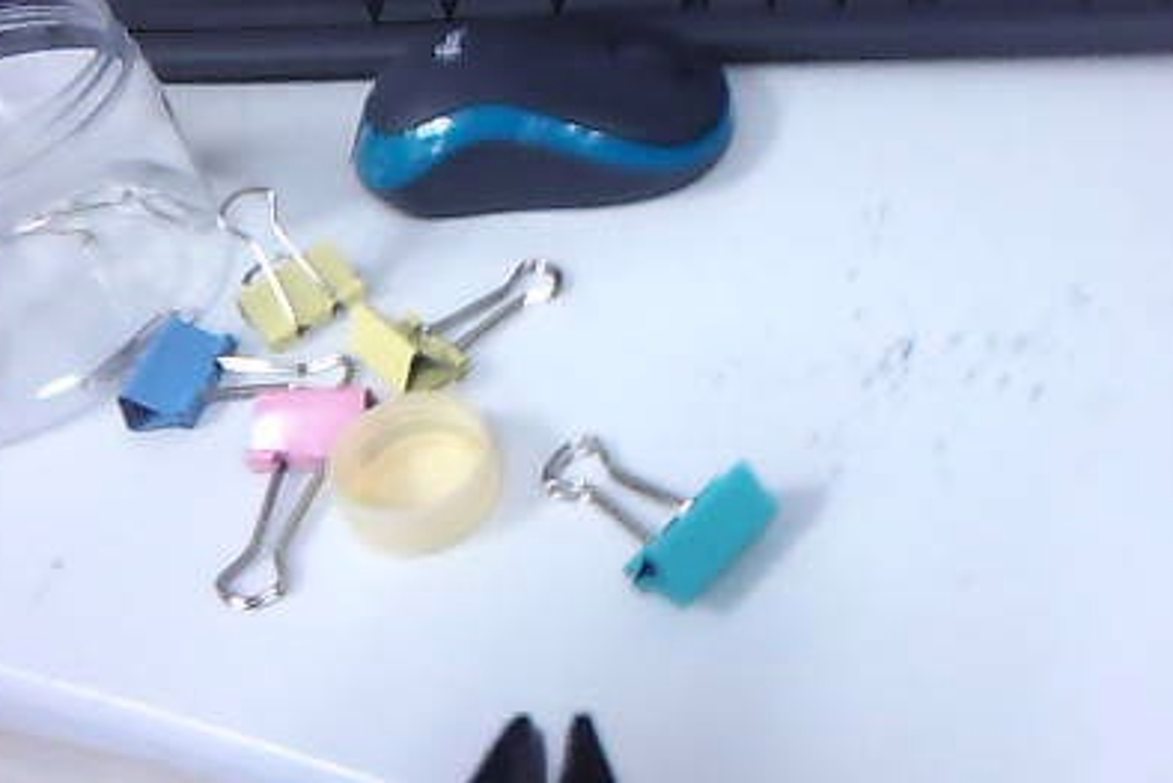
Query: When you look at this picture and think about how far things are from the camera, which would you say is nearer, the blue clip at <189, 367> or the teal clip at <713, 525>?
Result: The teal clip, it seems.
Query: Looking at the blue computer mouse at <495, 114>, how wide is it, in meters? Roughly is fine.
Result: Maybe 0.05m.
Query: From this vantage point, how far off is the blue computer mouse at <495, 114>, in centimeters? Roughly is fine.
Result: Depth: 32cm.
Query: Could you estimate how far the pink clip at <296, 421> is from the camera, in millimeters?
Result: Around 284mm.
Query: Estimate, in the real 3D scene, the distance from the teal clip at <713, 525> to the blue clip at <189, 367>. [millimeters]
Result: Roughly 138mm in a straight line.
